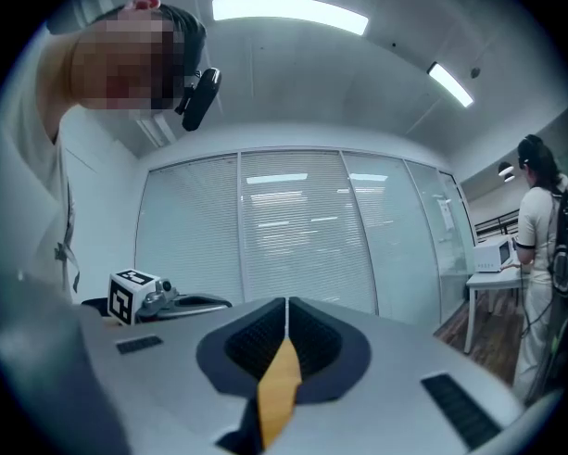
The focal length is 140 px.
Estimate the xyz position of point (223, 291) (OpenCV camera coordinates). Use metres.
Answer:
(-0.458, 0.485, 0.960)

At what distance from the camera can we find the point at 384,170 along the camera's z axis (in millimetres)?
1453

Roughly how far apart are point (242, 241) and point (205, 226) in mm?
345

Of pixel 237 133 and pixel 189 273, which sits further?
pixel 237 133

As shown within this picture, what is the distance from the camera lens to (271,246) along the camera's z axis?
108.6 cm

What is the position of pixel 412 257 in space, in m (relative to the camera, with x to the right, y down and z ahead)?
(1.430, 0.330, 1.204)

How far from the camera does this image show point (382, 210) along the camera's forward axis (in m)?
1.293

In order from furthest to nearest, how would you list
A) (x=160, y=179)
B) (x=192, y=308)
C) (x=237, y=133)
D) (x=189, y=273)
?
(x=237, y=133) > (x=160, y=179) > (x=189, y=273) > (x=192, y=308)

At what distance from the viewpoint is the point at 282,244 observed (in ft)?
3.604

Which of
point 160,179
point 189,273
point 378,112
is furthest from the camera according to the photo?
point 378,112

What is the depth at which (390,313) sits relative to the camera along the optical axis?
1.033m

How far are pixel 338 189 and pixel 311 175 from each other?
296 mm

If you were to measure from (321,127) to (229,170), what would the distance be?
125.1cm

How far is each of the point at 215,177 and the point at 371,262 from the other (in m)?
1.638

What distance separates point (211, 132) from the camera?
1.330 meters

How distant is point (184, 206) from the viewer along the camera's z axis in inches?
43.12

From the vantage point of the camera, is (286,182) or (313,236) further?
(286,182)

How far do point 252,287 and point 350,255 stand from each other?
2.814ft

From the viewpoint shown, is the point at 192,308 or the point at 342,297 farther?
the point at 342,297

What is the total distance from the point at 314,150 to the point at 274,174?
0.544m

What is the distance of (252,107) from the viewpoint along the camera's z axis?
4.831 ft

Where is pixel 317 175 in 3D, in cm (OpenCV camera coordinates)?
(32.5, -50.9, 130.0)

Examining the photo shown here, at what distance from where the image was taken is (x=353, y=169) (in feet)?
4.545
